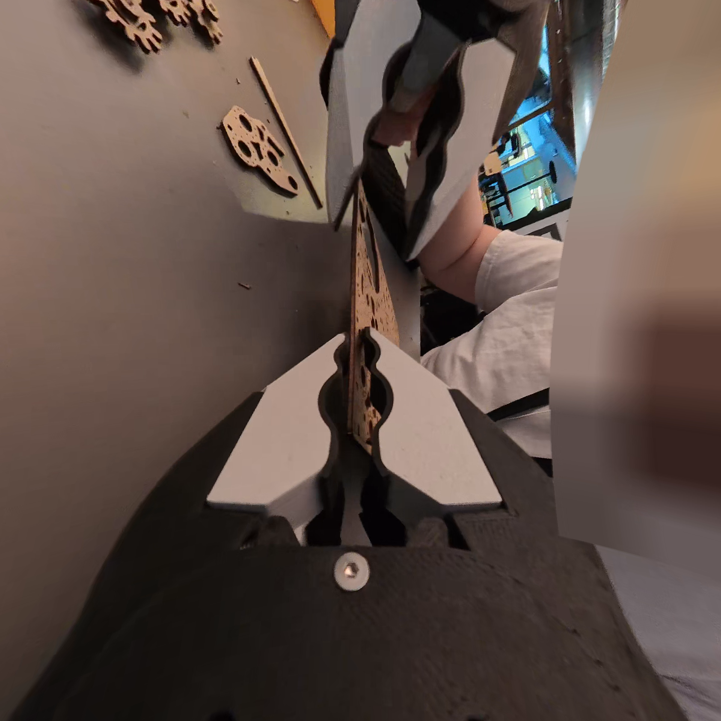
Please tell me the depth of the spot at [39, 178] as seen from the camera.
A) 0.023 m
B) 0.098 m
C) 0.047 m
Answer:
B
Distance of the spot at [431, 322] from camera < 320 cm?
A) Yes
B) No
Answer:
A
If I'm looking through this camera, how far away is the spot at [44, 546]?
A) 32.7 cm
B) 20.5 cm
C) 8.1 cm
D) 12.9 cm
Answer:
C
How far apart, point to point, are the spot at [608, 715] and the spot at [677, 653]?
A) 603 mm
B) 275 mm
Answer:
B
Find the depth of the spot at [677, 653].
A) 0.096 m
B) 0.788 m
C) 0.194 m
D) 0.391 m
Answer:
C
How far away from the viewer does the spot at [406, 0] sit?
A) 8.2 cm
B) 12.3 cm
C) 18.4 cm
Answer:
B
